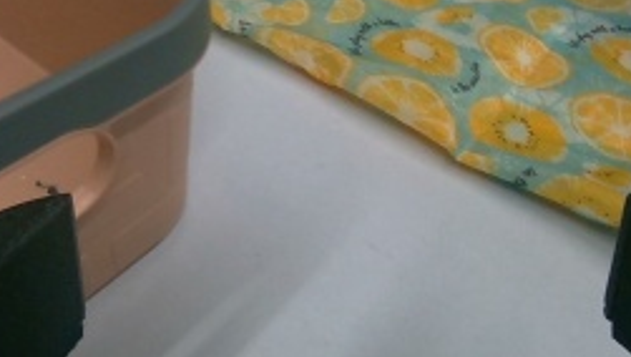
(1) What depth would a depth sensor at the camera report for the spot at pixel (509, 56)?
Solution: around 11.6 inches
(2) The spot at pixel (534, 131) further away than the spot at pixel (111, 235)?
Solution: yep
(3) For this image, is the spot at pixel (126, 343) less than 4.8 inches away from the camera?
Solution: nope
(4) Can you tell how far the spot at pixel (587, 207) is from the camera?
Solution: around 8.8 inches
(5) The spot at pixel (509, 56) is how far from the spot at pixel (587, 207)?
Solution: around 4.2 inches
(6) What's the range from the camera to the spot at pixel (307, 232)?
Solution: around 8.1 inches
